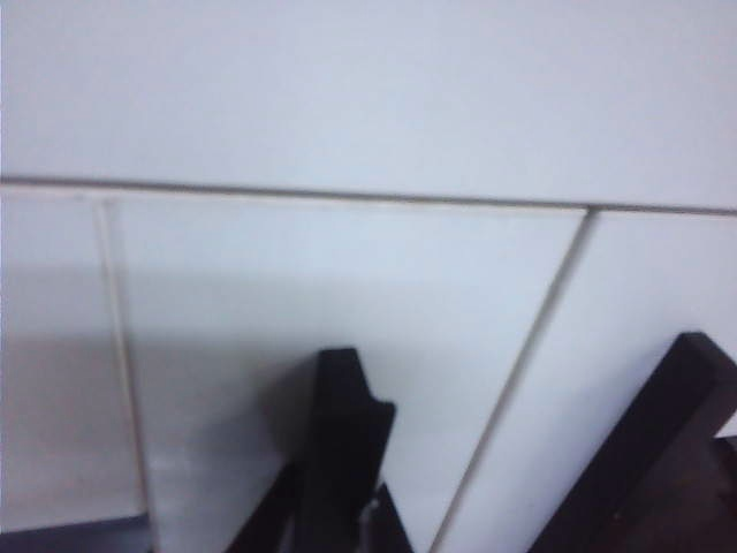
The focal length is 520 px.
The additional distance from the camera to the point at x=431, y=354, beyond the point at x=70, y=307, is two centimetres.
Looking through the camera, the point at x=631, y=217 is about eight centimetres away.
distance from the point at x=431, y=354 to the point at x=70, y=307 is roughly five centimetres
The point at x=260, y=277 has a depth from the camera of seven centimetres.
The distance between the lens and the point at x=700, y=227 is nine centimetres.
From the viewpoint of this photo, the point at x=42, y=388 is seven centimetres away.
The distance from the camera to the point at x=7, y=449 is eight centimetres.
